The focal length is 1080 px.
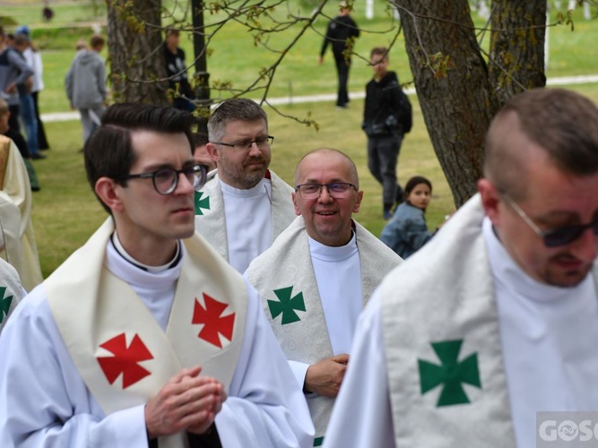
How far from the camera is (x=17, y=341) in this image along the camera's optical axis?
3.22 m

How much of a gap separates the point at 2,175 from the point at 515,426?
21.8ft

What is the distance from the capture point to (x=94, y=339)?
10.7ft

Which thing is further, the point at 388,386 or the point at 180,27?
the point at 180,27

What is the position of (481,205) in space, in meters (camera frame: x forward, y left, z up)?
(2.65, -0.45, 0.05)

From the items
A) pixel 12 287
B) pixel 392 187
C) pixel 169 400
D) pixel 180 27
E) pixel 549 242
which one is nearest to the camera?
pixel 549 242

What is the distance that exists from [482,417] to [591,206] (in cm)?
59

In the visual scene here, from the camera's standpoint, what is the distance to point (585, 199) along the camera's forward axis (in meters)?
2.38

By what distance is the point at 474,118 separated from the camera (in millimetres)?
6218

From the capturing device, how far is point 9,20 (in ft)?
142

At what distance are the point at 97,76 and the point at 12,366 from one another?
14690 mm

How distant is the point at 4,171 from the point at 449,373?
658 centimetres

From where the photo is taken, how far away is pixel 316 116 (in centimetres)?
2134

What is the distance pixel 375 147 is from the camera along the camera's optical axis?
43.0 feet

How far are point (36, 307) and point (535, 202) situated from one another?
5.20 ft

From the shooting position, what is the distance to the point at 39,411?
3.23m

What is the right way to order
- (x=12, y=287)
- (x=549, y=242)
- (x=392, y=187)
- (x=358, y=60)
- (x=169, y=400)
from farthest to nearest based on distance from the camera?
(x=358, y=60)
(x=392, y=187)
(x=12, y=287)
(x=169, y=400)
(x=549, y=242)

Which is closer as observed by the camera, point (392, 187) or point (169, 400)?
point (169, 400)

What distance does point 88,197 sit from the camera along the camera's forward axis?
15.4m

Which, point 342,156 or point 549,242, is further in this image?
point 342,156

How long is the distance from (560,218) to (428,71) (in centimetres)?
385

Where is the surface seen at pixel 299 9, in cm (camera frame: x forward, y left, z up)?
(704, 0, 140)

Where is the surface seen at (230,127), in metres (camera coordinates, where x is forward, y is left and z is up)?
(5.59, 0.35, 0.50)
